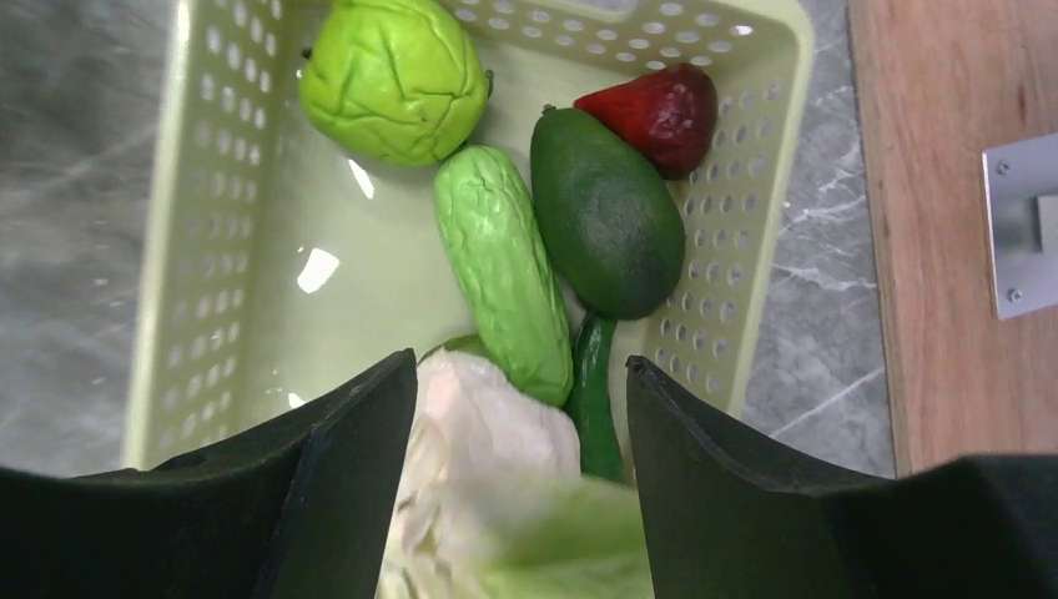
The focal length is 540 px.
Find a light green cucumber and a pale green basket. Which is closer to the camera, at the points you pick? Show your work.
Light green cucumber: at (490, 236), depth: about 22.3 cm
Pale green basket: at (298, 283), depth: about 24.8 cm
Depths: 22.3 < 24.8
Answer: light green cucumber
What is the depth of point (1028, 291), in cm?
31.4
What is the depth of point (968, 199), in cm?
30.3
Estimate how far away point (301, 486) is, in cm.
7.8
